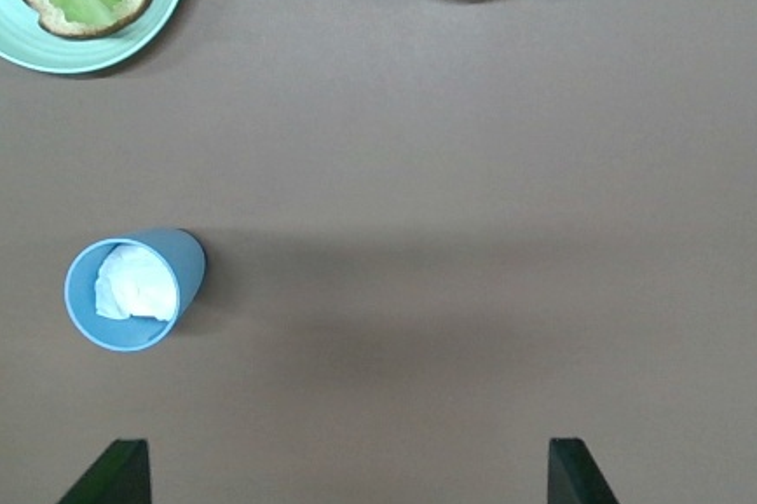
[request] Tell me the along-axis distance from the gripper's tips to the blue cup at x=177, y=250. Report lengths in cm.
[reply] 33.3 cm
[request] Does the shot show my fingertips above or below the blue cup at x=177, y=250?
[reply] below
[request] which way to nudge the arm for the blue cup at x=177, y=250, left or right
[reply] left
